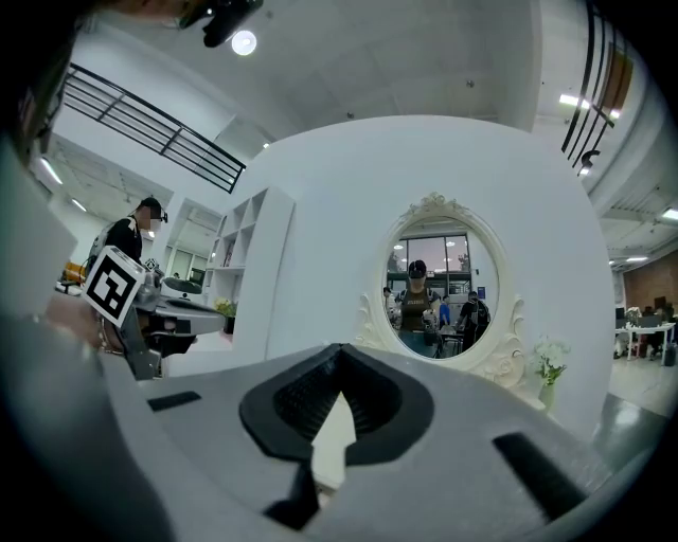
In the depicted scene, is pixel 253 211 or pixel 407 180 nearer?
pixel 407 180

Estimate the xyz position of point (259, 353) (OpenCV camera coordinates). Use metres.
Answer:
(-0.554, 0.598, 0.917)

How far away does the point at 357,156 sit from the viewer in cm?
103.1

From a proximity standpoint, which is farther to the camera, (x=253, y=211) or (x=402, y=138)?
(x=253, y=211)

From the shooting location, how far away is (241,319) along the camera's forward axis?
841 mm

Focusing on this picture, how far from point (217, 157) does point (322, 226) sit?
3.464m

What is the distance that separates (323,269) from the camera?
34.96 inches

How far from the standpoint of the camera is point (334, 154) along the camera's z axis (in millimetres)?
1191

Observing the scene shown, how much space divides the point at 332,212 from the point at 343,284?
1.571 feet

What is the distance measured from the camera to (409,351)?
52.4 centimetres

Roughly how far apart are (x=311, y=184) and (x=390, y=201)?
0.725 metres

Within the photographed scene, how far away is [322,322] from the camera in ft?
2.607

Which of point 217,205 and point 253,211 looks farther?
point 217,205

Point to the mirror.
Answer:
(440, 292)

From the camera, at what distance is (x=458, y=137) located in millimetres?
663

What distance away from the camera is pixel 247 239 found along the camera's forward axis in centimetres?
115.7

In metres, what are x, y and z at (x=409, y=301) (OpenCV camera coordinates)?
(0.278, 0.151, 0.610)

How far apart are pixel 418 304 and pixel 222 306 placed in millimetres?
1219
